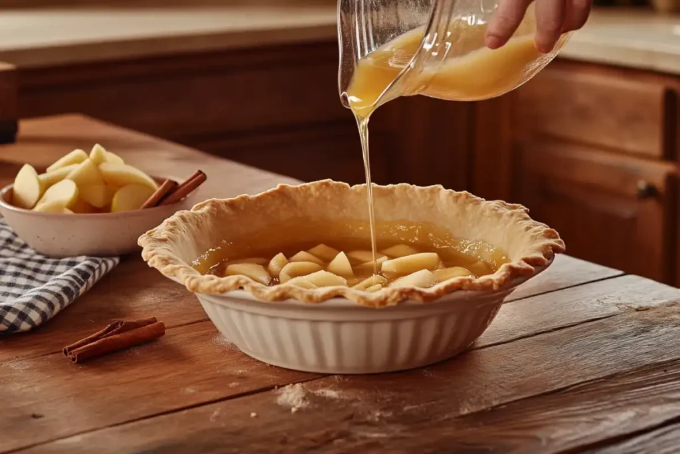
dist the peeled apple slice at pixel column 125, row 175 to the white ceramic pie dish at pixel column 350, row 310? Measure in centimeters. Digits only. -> 33.1
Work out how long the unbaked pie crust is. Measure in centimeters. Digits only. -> 28.3
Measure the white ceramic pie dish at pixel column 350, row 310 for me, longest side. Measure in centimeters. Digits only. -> 24.5
